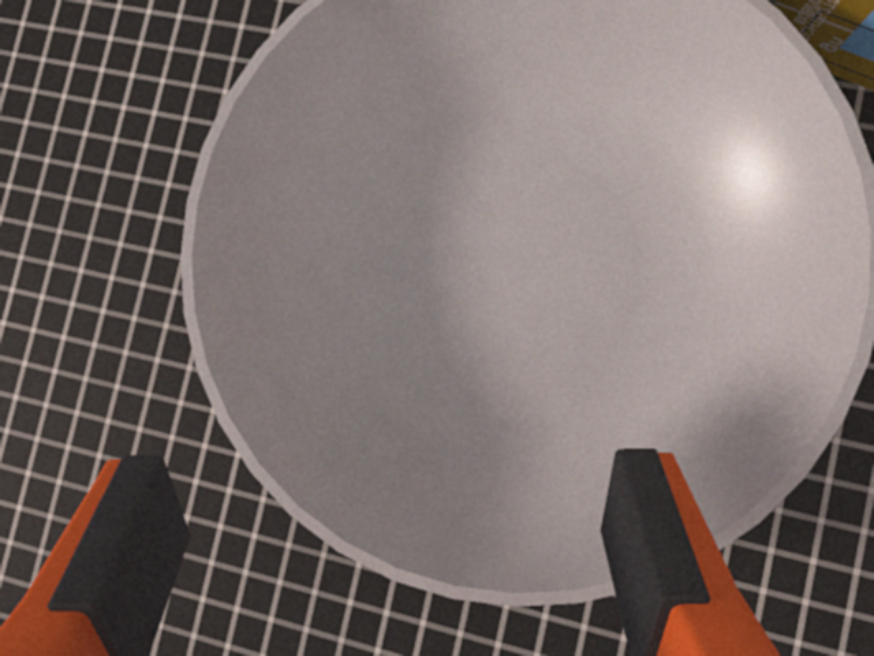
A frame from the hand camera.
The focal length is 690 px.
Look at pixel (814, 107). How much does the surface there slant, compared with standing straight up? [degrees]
30
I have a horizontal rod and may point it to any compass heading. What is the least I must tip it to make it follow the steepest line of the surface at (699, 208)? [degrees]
30
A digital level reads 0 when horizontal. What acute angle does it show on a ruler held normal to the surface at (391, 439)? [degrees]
53
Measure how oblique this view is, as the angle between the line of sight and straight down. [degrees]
9
